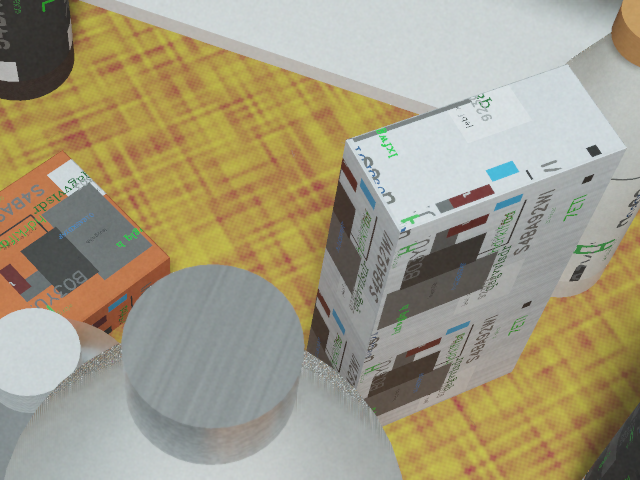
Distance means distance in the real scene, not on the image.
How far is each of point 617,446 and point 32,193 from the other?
10.60 inches

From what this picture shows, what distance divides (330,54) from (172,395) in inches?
17.54

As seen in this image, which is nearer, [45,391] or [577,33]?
[45,391]

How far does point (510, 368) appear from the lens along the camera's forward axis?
55.5 centimetres

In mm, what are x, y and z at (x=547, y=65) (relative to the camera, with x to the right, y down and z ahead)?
(115, -88, 642)

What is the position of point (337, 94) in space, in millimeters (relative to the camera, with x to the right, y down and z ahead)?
(9, -72, 632)

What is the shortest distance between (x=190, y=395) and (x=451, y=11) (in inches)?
18.94

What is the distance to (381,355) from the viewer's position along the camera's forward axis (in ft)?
1.541

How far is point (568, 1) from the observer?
2.184 ft

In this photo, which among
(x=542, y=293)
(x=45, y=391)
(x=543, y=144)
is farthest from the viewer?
(x=542, y=293)

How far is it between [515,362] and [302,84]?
0.592ft

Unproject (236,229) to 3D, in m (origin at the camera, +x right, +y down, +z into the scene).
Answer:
(-0.038, -0.005, 0.585)

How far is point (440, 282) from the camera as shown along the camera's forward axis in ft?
1.434

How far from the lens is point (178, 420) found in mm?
201

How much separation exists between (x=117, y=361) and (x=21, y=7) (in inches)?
13.47

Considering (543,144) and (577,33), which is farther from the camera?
(577,33)

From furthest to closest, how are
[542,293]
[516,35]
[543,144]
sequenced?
[516,35]
[542,293]
[543,144]

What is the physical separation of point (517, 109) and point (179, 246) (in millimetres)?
211

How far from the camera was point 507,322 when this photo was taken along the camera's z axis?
503mm

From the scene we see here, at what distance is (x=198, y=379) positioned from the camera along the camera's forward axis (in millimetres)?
205

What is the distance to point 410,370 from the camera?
0.498m

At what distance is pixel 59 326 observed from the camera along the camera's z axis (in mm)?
396
